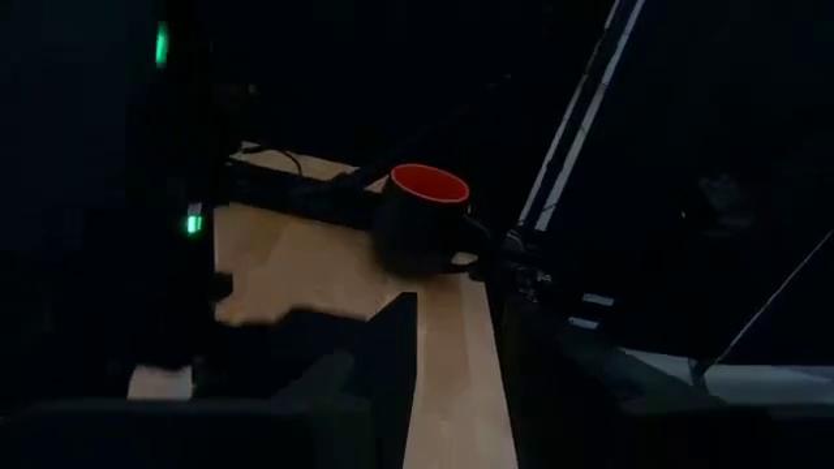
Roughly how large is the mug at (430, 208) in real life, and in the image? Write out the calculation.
True size ~ 12.2 cm
Opposite edges: (430, 167), (430, 274)
Size in the image = 274 - 167 = 107 px
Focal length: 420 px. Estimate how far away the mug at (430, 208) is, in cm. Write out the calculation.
Depth = focal length * true size / size in the image = 420 * 12.2 / 107 = 47.9 cm
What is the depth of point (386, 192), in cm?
45.3
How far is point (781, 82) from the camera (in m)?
1.06
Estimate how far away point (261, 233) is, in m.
0.49
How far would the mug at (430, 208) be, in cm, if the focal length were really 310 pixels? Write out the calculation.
Depth = focal length * true size / size in the image = 310 * 12.2 / 107 = 35.3 cm
